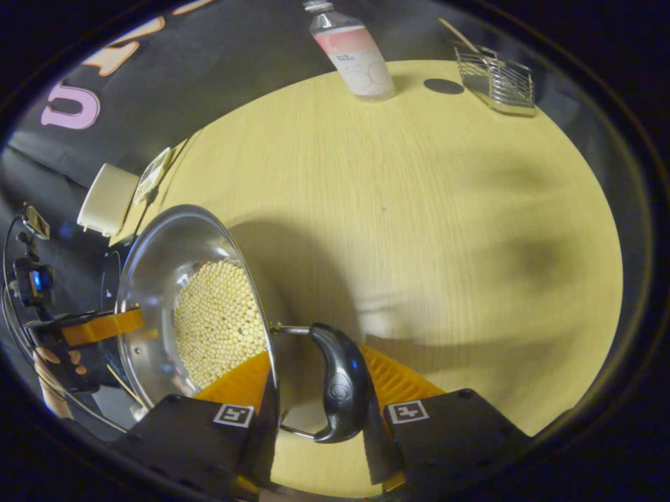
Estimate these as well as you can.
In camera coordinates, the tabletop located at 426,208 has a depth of 17 centimeters.
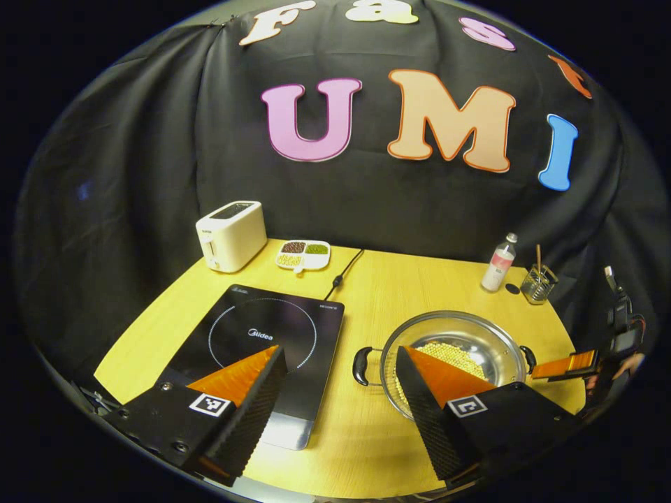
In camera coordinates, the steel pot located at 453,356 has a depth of 32 centimeters.
